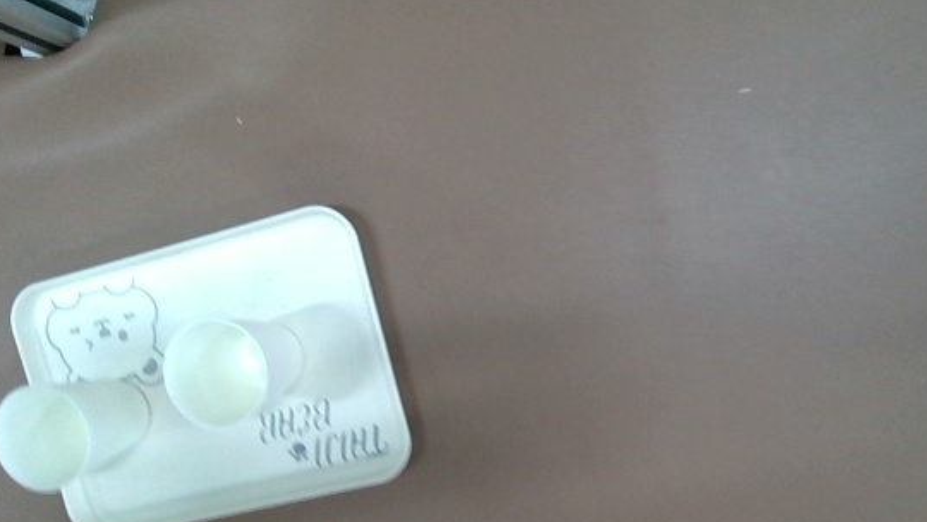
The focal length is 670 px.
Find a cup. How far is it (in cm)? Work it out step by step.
Position in the image: (54, 431)
Opposite edges: (67, 385), (75, 475)
Size in pixels = sqrt((75 - 67)^2 + (475 - 385)^2) = 90 px
Actual size ≈ 6.6 cm
Depth = focal length * actual size / size in pixels = 670 * 6.6 / 90 = 49.1 cm
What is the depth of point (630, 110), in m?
0.483
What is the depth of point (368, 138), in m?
0.507
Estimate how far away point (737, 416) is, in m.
0.494
